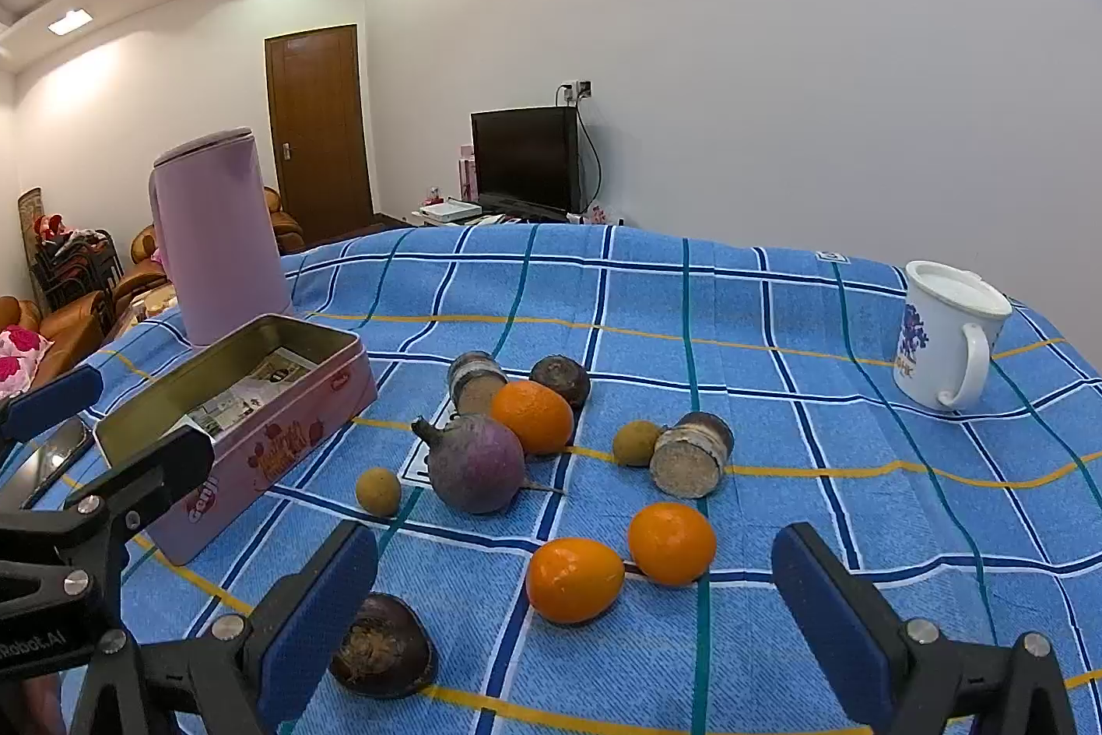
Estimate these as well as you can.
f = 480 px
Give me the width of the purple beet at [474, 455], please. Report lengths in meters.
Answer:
0.047 m
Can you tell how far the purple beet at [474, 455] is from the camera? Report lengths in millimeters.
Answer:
217 mm
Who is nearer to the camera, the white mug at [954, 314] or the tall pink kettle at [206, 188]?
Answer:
The white mug
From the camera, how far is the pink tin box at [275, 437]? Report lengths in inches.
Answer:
9.9 in
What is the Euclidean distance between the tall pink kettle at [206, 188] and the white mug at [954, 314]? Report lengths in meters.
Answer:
0.649 m
